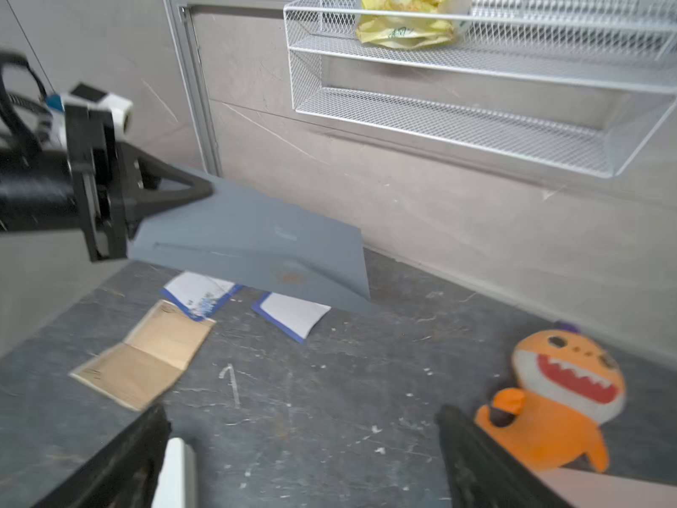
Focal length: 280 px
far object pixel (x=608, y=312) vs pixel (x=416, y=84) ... pixel (x=608, y=312)
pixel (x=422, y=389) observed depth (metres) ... 0.457
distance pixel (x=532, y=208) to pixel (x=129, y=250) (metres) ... 0.578
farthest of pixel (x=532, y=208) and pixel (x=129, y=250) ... pixel (x=532, y=208)
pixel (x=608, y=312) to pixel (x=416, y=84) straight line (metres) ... 0.510
